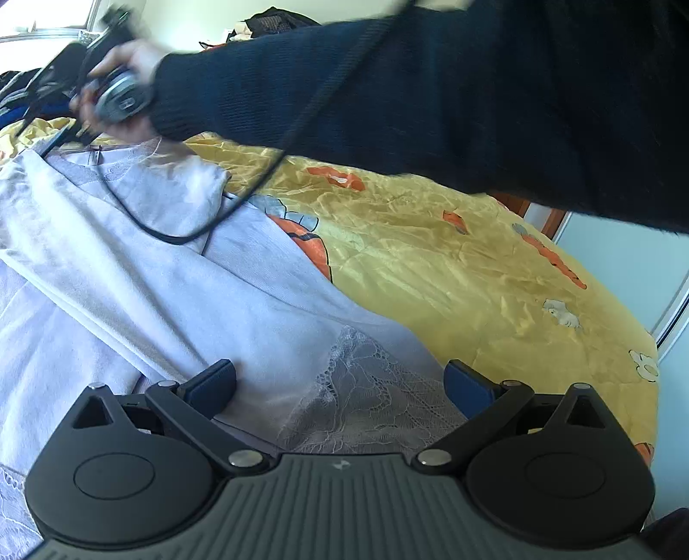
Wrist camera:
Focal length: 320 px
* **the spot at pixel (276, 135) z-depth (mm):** 197
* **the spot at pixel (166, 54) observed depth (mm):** 191
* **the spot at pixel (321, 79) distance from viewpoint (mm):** 161
